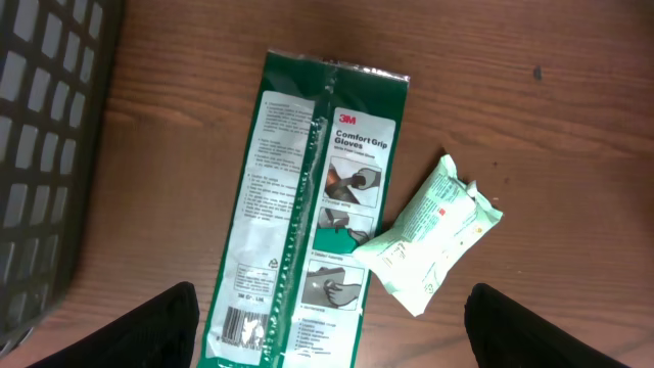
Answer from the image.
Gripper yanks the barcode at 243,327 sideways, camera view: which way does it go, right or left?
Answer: Right.
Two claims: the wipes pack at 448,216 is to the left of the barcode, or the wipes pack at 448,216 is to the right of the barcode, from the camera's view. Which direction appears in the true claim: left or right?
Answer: Right.
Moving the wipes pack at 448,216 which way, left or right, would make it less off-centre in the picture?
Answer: Left.
